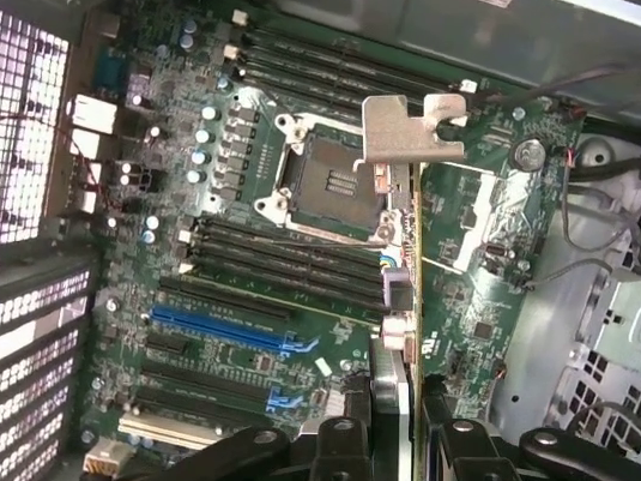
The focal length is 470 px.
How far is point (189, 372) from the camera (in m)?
0.329
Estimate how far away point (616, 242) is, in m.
0.337
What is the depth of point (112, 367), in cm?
32.8
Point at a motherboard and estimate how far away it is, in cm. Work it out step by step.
Location: (273, 260)
Endpoints: (81, 196), (513, 328)
Apparent size = sqrt((513 - 81)^2 + (328 - 196)^2) = 452 px
Physical size: about 29.8 cm
Distance from the camera = focal length * physical size / apparent size = 470 * 29.8 / 452 = 31.0 cm
